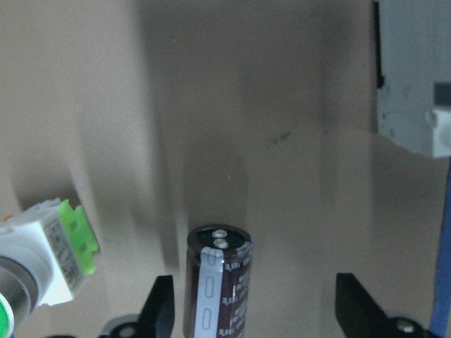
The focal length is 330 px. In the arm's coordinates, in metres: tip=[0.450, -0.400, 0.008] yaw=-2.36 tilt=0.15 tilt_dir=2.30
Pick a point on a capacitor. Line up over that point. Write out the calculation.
Capacitor: at (220, 249)
Where the gripper would land: (251, 277)
Error right in the image ≈ -0.016 m
Error up in the image ≈ 0.030 m
Image right, in the arm's axes = (cos(yaw), sin(yaw)) = (cos(-2.36), sin(-2.36)) = (-0.710, -0.704)
Image up, in the arm's axes = (-sin(yaw), cos(yaw)) = (0.704, -0.710)
Move = error right × image right + error up × image up = -0.016 × (-0.710, -0.704) + 0.030 × (0.704, -0.710) = (0.032, -0.010) m
New position = tip + move = (0.450, -0.400) + (0.032, -0.010) = (0.482, -0.410) m
Length of the move = √(0.032² + (-0.010)²) = 0.034 m
Lined up to begin with (within 0.02 m)? 0.034 ≥ 0.02, so no
